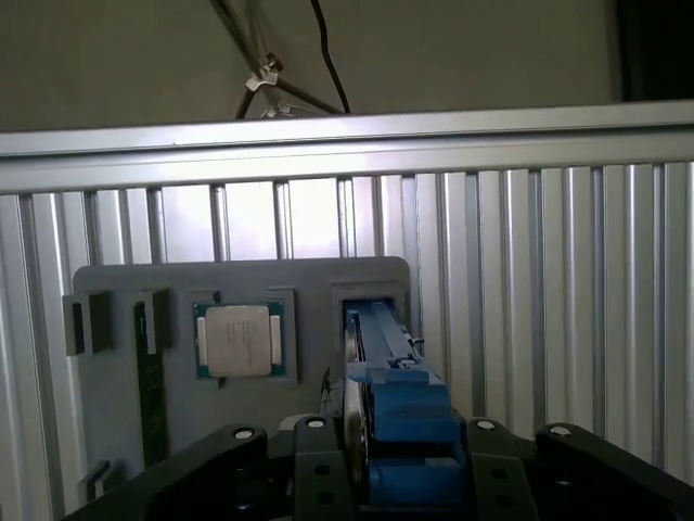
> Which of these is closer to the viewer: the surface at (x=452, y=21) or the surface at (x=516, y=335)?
The surface at (x=516, y=335)
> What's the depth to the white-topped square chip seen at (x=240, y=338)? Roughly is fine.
About 25cm
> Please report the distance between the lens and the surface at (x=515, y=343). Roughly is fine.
About 28cm
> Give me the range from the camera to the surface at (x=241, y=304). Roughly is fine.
About 25cm
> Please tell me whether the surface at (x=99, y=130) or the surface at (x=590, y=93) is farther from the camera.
The surface at (x=590, y=93)
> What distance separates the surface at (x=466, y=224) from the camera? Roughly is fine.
About 27cm
